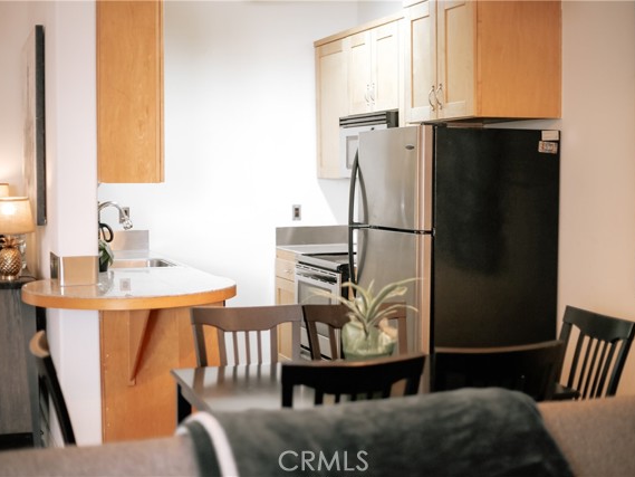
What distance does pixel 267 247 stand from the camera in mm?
5955

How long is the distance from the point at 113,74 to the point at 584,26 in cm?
210

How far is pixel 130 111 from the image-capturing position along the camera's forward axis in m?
3.83

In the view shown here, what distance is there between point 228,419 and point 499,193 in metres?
2.64

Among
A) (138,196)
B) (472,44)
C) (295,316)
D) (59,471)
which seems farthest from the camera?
(138,196)

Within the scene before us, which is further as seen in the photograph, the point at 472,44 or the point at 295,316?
the point at 472,44

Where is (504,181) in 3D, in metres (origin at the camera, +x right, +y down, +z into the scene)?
(0.87, -0.27, 4.11)

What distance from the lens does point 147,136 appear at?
3879 millimetres

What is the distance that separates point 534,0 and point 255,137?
7.66 feet

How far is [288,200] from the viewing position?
19.7ft

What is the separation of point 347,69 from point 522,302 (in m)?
2.10

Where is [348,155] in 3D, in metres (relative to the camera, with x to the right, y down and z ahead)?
(0.19, -0.52, 5.51)

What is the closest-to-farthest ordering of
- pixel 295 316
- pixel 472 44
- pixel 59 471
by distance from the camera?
pixel 59 471, pixel 295 316, pixel 472 44

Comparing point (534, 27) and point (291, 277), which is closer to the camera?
point (534, 27)

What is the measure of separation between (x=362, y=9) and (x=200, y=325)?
142 inches

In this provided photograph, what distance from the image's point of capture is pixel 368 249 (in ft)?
14.7

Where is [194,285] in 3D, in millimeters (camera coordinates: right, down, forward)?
(-539, 206, 3870)

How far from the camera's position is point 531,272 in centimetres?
417

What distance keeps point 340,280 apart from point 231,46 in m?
1.88

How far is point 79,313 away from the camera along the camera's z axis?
3715 mm

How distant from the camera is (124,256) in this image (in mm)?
5474

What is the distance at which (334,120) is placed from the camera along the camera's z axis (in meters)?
5.74
